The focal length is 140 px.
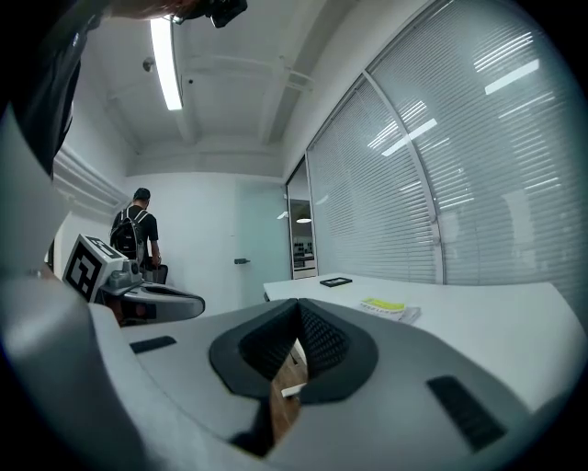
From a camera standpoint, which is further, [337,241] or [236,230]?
[236,230]

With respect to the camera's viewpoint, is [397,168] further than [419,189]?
Yes

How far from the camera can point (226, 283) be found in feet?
5.736

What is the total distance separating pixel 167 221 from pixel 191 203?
0.439 meters

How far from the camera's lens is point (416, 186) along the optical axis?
49.5cm

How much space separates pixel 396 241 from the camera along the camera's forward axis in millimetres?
609

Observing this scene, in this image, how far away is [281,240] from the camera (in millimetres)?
2138

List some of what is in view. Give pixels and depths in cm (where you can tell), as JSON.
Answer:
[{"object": "backpack", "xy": [136, 230]}, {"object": "book", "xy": [389, 309], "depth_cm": 32.4}]

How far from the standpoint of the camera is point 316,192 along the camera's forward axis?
1.364 meters

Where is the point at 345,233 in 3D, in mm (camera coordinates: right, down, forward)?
(361, 5, 976)

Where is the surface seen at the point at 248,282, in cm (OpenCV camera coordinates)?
(-68.2, 71.8, 185.5)

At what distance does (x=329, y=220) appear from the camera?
1.171m

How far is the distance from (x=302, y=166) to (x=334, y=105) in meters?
0.943

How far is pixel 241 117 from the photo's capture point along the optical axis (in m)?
1.858

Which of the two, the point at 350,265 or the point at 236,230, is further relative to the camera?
the point at 236,230

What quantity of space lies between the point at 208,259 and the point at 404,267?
6.893ft

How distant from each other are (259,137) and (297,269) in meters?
2.498

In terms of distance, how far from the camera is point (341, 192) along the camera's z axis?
40.11 inches
